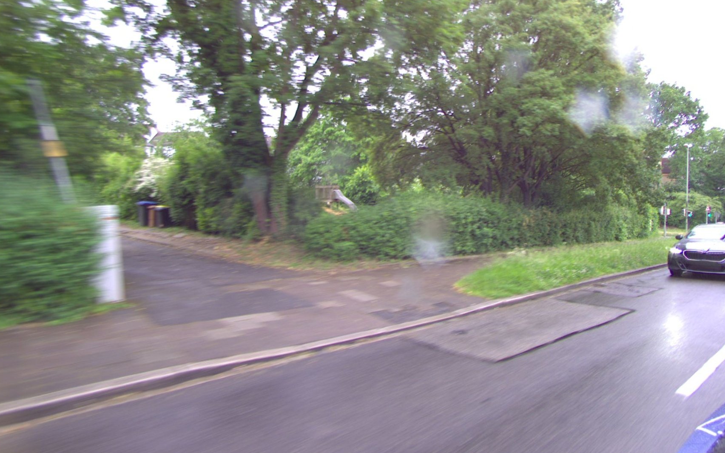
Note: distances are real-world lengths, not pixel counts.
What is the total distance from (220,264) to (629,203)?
28.8 meters

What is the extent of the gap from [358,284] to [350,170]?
120 ft

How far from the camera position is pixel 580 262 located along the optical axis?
426 inches

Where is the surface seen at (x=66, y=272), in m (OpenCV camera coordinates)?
(-3.73, 0.55, 5.41)

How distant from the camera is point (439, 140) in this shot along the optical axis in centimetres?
2049

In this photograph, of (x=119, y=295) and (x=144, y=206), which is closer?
(x=119, y=295)

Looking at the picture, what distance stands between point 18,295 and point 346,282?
16.9 feet

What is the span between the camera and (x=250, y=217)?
14649 mm

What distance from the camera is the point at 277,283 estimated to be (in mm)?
8535

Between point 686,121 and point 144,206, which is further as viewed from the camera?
point 686,121

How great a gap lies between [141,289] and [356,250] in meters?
5.10

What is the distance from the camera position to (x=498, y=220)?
581 inches

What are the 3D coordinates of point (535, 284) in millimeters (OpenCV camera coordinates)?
(3617, 1159, 8751)

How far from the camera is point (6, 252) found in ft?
16.4

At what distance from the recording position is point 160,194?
19.5m

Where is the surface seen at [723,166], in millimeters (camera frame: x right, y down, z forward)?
(64976, -10448, 74271)

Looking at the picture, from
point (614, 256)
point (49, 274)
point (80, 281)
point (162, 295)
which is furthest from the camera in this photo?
point (614, 256)

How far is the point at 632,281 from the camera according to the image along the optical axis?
34.3 ft

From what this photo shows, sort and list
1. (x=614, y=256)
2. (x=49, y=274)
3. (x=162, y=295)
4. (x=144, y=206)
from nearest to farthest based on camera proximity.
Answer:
(x=49, y=274), (x=162, y=295), (x=614, y=256), (x=144, y=206)

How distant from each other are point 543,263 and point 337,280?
483 centimetres

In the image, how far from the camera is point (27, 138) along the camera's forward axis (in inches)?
316

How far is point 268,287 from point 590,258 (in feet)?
30.2

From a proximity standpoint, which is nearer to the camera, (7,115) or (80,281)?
(80,281)
